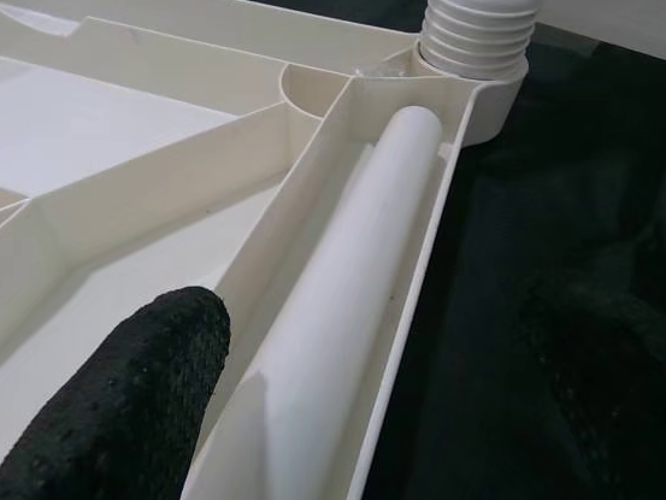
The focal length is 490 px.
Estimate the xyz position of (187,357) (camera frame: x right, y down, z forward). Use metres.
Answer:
(-0.023, 0.017, 0.078)

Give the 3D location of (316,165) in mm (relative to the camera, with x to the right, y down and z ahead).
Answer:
(-7, -33, 196)

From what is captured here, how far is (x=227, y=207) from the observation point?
0.197m

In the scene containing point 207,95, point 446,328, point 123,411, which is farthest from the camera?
point 207,95

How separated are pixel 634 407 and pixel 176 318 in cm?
7.1

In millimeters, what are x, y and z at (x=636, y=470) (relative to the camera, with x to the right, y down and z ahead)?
(43, 31, 67)

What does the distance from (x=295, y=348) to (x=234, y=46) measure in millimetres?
210

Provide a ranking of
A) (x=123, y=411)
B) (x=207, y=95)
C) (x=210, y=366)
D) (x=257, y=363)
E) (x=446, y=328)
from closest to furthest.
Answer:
(x=123, y=411)
(x=210, y=366)
(x=257, y=363)
(x=446, y=328)
(x=207, y=95)

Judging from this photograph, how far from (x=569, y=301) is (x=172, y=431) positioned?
67 mm

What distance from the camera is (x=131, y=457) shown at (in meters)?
0.060

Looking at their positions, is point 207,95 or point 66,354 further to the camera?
point 207,95

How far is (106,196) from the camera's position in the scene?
172 mm

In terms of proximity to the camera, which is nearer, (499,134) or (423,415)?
(423,415)

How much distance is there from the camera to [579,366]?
80mm

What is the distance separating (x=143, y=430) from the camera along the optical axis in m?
0.063

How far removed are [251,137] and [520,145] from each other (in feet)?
0.457

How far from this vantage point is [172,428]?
71 millimetres

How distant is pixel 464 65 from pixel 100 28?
0.596ft

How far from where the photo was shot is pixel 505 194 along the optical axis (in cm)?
22.2

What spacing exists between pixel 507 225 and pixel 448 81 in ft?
0.229

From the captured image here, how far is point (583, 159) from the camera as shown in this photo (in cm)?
24.3

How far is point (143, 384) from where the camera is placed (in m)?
0.065

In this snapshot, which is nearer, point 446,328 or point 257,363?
point 257,363
